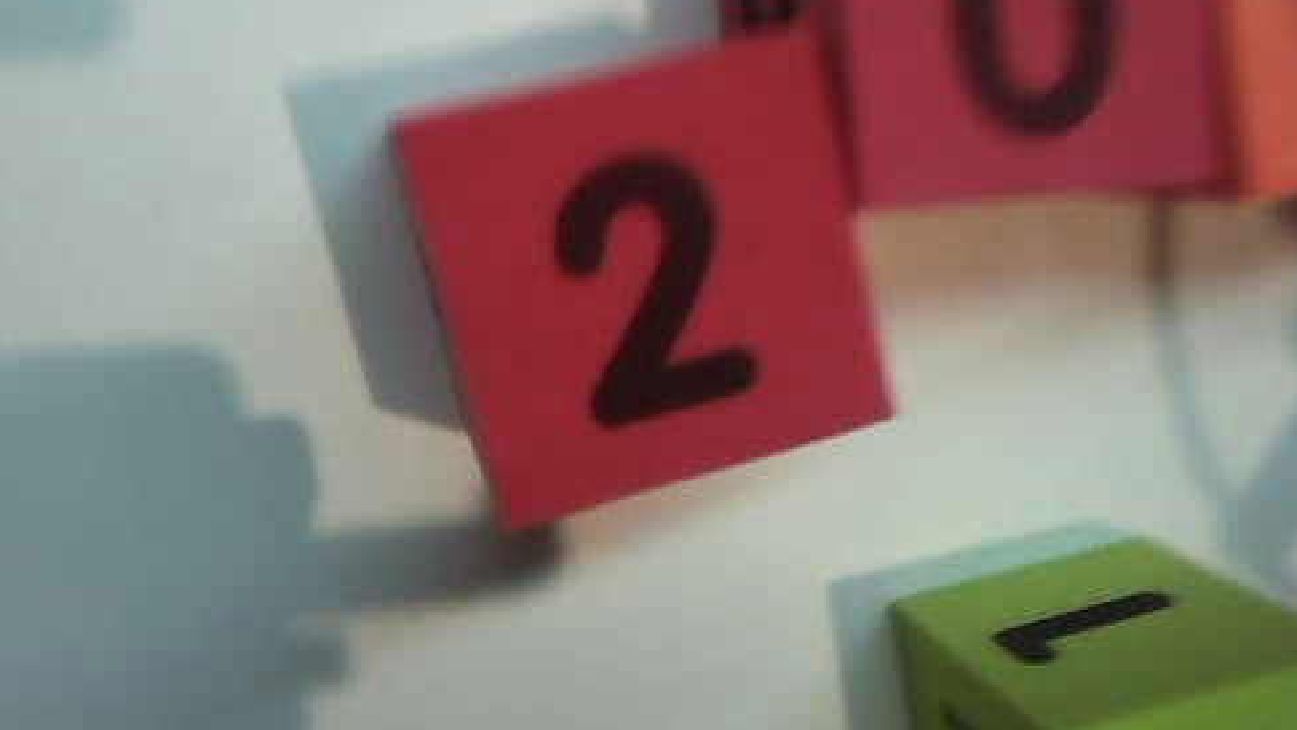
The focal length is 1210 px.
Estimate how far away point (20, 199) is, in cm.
16.9
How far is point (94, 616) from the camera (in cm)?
17.6
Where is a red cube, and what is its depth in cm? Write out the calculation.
Pixel: (635, 239)
Endpoints: (448, 326), (847, 221)
Size in pixels = √((847 − 448)² + (326 − 221)²) = 413 px
Real size ≈ 4.9 cm
Depth = focal length × real size ÷ size in pixels = 1210 × 4.9 ÷ 413 = 14.4 cm
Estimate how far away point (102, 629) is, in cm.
17.7
